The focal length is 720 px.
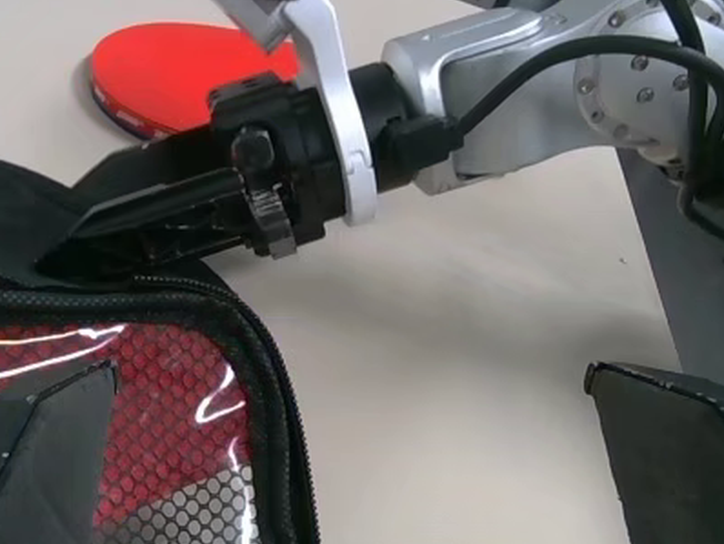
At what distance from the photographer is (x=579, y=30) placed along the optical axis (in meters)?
0.26

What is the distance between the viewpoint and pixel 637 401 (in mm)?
95

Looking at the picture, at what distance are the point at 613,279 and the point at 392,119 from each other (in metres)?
0.20

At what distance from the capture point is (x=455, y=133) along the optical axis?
0.25 m

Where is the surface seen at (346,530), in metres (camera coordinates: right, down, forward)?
(-0.005, 0.079, 0.213)

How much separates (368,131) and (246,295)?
0.265 feet

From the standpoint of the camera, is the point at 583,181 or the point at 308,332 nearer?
the point at 308,332

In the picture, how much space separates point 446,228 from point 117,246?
0.620 ft

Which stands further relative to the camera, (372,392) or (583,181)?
(583,181)

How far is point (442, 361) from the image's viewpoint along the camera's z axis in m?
0.29

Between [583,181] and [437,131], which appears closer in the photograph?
[437,131]

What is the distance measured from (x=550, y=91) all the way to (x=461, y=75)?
3.3 centimetres

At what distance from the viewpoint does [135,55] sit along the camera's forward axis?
399mm

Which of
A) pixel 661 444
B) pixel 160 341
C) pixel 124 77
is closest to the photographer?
pixel 661 444

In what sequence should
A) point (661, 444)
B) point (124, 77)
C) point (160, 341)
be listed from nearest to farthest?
1. point (661, 444)
2. point (160, 341)
3. point (124, 77)

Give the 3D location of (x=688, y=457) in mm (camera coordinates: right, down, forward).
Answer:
(36, 21, 82)

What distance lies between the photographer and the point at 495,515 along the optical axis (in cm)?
24.1

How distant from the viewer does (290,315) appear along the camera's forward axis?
0.28 m

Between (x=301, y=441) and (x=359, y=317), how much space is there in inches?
3.28

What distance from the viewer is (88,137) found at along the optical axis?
1.132 feet

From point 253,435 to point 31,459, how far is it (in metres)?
0.15

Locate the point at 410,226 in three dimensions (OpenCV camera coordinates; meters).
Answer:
(0.023, -0.022, 0.366)

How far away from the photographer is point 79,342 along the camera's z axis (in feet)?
0.70
